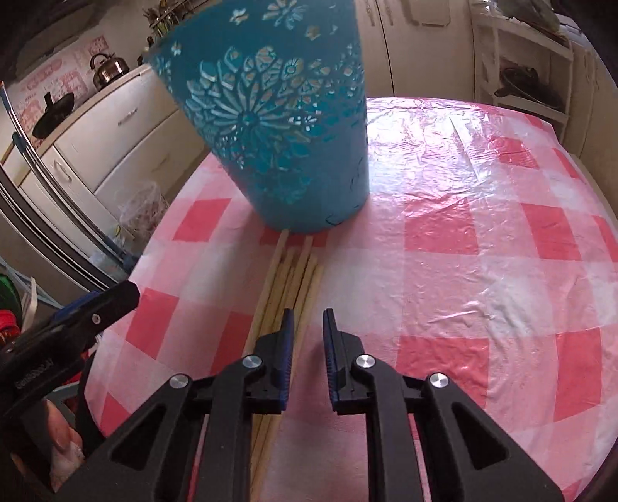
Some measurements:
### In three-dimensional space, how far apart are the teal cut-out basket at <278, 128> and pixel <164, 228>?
19.9 cm

